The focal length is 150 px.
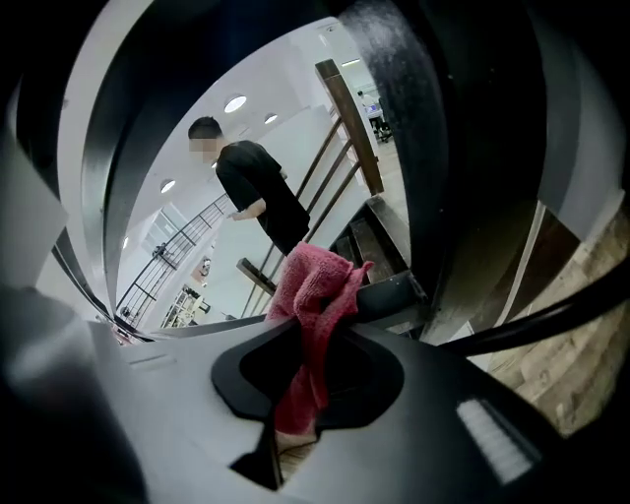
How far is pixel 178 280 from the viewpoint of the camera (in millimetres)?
3433

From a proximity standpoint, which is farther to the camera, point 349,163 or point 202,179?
point 202,179

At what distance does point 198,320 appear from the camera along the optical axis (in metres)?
5.565

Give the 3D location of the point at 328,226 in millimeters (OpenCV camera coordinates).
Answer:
(148, -197, 1581)

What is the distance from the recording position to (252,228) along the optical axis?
1658 mm

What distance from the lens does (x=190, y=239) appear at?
440.5 centimetres

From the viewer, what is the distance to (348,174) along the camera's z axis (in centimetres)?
124.7

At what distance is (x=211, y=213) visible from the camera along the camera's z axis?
5546mm

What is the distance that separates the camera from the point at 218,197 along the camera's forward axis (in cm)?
606.3

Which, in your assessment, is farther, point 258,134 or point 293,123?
point 258,134

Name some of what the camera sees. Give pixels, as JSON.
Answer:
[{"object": "cloth", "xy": [307, 296]}]

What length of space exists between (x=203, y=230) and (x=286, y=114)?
5.322 metres

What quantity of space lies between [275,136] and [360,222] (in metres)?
1.105

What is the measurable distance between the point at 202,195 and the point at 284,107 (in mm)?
4754

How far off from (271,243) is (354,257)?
1018 mm

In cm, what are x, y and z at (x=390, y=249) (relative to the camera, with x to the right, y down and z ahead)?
(55.1, 3.1, 101.2)

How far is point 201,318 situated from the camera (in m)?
5.728

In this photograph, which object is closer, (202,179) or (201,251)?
(201,251)
